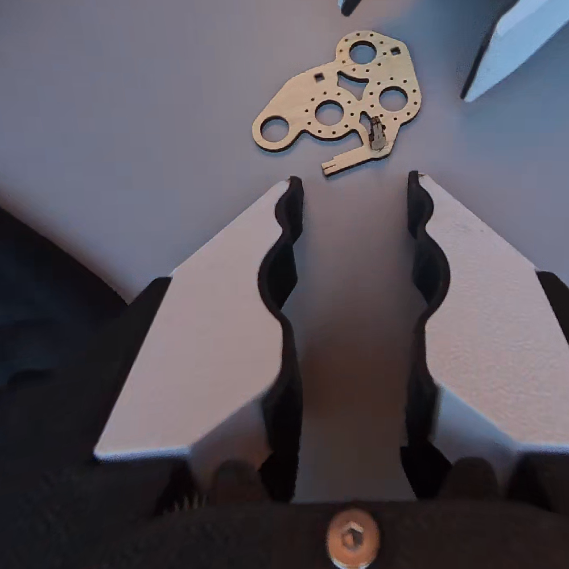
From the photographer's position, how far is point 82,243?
0.17 meters

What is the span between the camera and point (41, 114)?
17.7cm

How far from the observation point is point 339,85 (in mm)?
159

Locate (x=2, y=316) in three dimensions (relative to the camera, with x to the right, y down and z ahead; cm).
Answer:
(-7.5, 0.7, 14.5)

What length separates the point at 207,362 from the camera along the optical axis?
0.08 m

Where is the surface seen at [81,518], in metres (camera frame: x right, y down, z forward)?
(-0.023, 0.027, 0.065)

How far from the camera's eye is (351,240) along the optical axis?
0.15m

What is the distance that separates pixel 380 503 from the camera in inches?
2.21

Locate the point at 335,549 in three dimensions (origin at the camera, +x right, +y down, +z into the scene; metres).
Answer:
(0.006, 0.029, 0.055)

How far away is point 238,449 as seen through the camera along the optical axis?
0.244 feet

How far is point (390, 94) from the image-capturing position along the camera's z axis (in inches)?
6.08

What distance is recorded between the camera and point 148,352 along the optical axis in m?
0.09
